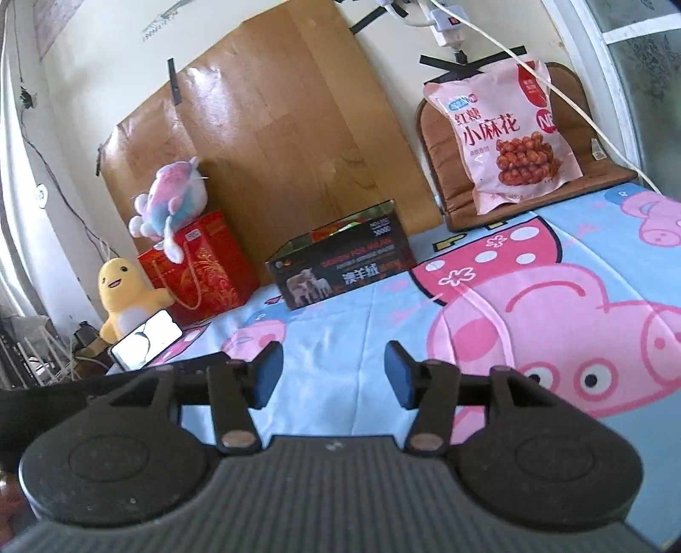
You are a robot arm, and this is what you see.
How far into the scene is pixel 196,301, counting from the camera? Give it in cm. Close to 65.1 cm.
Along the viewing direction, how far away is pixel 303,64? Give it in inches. Somewhere near 20.0 in.
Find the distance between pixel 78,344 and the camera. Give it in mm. It's 712 mm away.
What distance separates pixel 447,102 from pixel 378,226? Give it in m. Around 0.250 m, point to point.
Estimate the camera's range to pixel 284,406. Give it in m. It's 0.279 m away.
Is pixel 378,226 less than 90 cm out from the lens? Yep
